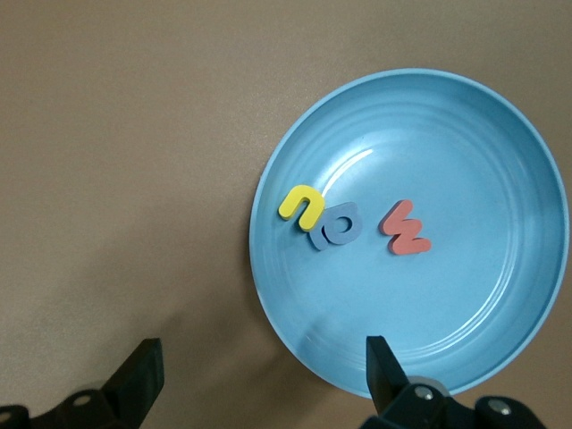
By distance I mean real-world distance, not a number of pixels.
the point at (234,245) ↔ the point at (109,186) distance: 3 inches.
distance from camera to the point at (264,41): 8 inches.
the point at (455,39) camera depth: 9 inches.
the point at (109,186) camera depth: 8 inches.
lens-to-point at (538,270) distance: 9 inches.
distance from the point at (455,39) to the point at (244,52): 5 inches.
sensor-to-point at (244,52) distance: 8 inches.
